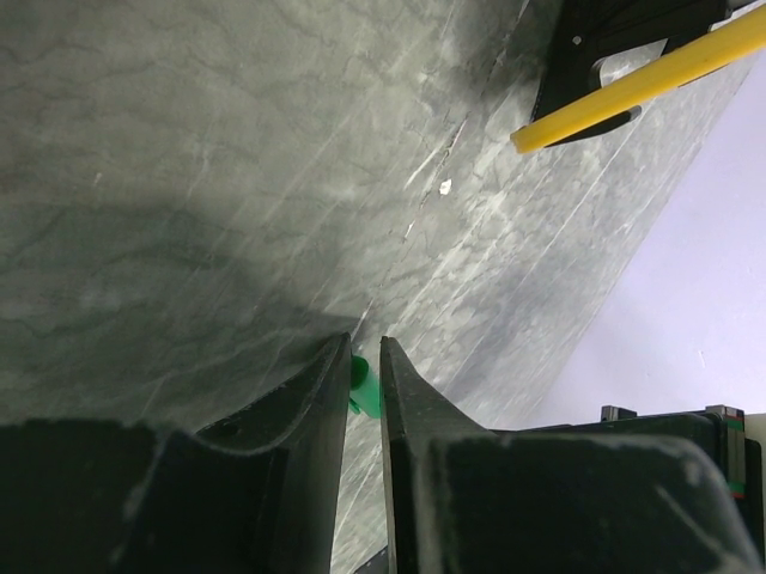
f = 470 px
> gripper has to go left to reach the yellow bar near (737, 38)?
No
